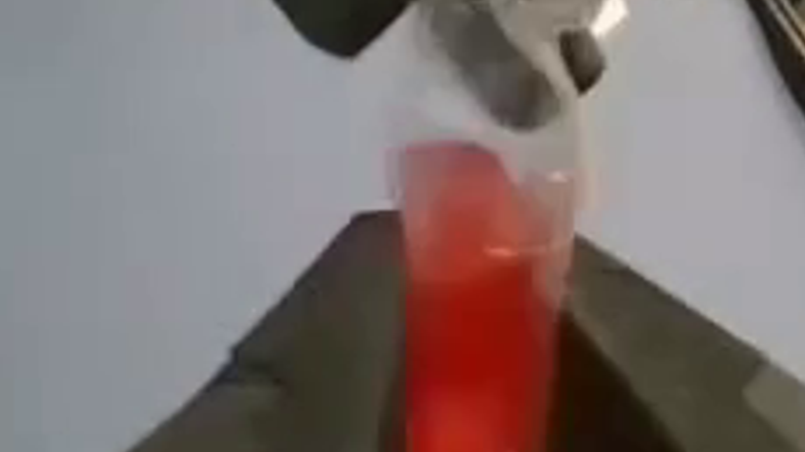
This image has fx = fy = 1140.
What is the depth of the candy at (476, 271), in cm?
9.0
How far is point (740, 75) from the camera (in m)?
0.572
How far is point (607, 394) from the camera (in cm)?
7.6
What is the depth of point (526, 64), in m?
0.099
